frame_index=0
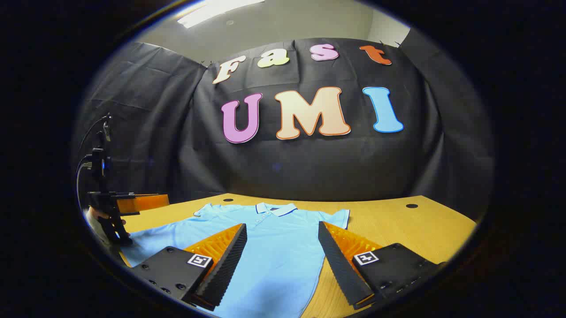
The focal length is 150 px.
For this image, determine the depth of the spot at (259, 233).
32.3cm
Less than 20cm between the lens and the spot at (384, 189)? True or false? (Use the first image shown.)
false
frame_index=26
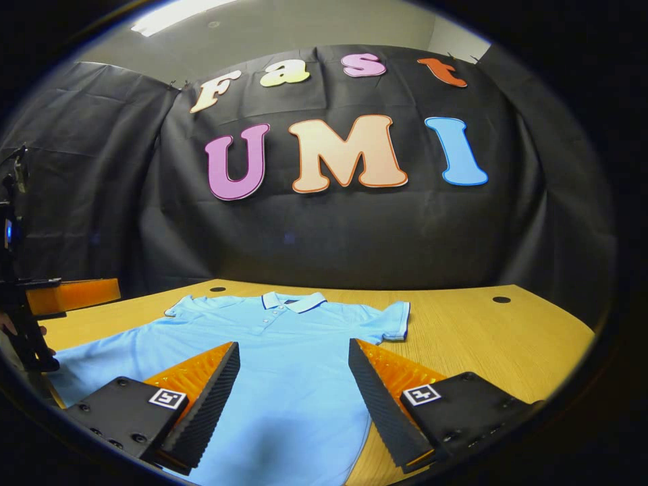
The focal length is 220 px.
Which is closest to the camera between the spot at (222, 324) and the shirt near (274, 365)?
the shirt near (274, 365)
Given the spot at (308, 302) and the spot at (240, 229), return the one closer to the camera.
the spot at (308, 302)
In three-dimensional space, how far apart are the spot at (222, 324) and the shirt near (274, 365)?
17.6cm
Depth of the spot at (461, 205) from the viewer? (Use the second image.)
55.1cm
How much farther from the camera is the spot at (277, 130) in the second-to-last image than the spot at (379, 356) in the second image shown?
57.8cm
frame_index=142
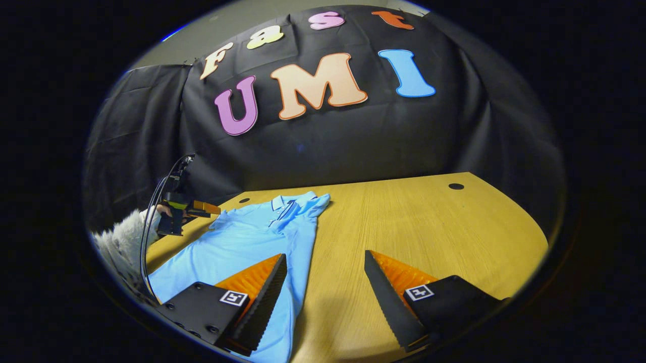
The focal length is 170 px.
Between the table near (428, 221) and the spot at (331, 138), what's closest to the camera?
the table near (428, 221)
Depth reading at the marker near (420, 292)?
5.8cm
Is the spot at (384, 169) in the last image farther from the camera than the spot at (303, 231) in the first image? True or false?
true
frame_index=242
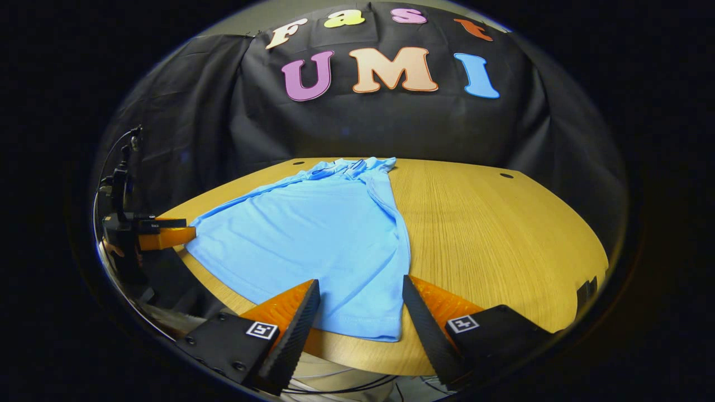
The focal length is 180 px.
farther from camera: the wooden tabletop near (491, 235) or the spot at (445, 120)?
the spot at (445, 120)
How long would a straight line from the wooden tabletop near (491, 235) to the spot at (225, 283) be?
35.4cm
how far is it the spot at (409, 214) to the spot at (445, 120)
56.7cm
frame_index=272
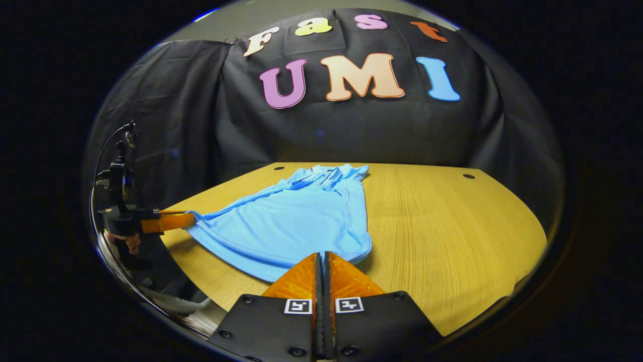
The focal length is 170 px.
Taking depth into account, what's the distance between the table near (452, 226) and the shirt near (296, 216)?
31.4cm
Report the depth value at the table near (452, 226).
21.1cm
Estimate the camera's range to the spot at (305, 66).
58.0cm
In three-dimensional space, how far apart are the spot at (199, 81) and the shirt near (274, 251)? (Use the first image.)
135.4cm
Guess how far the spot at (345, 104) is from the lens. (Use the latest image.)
62.7cm
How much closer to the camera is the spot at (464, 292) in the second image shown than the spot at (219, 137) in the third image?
18.0cm
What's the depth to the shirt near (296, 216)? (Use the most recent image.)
31.9cm
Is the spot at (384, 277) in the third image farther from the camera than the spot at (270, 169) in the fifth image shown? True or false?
false
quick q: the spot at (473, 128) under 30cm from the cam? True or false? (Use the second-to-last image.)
false
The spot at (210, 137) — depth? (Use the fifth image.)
79.0cm
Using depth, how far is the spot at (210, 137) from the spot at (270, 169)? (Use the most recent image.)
52.1cm
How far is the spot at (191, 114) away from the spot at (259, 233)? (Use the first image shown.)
101.2cm
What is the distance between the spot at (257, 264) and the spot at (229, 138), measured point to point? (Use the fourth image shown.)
101.7cm
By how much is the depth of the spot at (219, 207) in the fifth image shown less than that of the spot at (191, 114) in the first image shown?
43.9cm
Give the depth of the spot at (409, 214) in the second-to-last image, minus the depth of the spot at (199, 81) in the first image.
-56.0cm
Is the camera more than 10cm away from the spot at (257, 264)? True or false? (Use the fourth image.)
true
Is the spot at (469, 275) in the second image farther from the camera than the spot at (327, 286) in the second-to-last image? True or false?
true
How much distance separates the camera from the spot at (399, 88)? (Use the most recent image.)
50.7cm
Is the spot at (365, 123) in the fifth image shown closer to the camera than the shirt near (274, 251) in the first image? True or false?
false
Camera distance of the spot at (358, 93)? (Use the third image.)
49.0cm
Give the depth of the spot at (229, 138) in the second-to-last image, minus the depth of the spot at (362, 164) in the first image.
20.4cm
